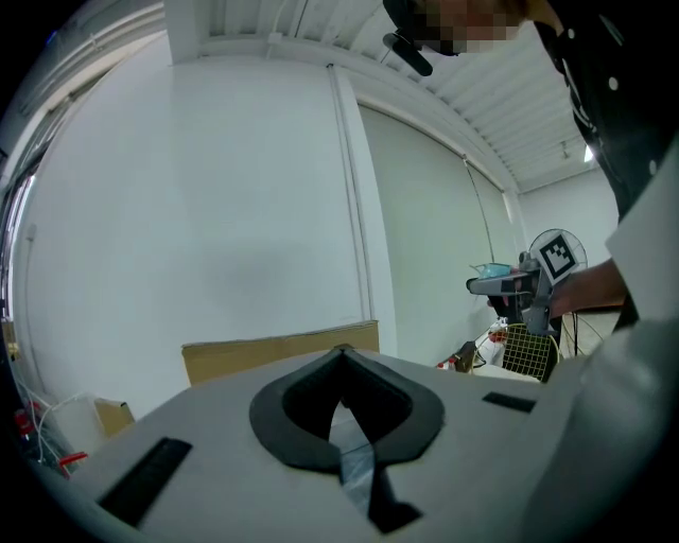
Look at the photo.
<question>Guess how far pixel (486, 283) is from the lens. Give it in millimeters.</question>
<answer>Approx. 206mm</answer>
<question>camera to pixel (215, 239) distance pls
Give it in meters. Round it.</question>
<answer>Approx. 0.41m</answer>
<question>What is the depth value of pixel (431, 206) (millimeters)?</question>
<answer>Approx. 1071mm</answer>
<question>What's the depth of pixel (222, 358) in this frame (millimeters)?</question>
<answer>Approx. 365mm</answer>
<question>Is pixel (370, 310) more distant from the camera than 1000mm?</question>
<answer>Nope</answer>
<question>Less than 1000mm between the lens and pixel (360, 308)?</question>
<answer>Yep</answer>
